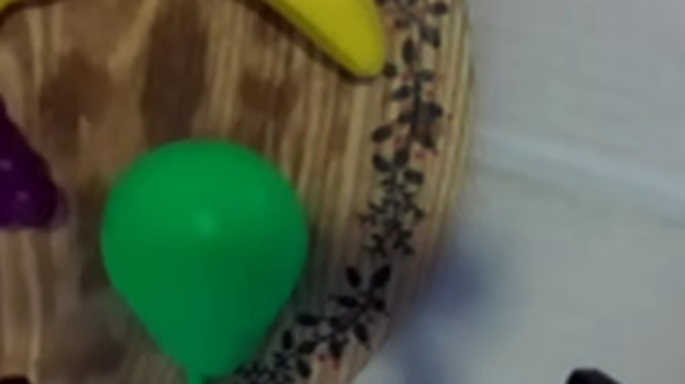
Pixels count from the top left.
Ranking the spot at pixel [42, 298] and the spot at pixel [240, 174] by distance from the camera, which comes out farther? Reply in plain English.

My answer is the spot at pixel [42, 298].

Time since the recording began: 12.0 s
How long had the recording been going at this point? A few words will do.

12.0 seconds

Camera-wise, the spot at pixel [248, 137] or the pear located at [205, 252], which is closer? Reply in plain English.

The pear located at [205, 252], I think.

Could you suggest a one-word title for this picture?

Colorful

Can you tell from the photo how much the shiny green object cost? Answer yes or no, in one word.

No

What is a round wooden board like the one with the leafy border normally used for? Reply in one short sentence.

It is normally used for serving or displaying food.

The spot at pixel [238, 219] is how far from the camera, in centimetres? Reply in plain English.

Its depth is about 25.8 centimetres.

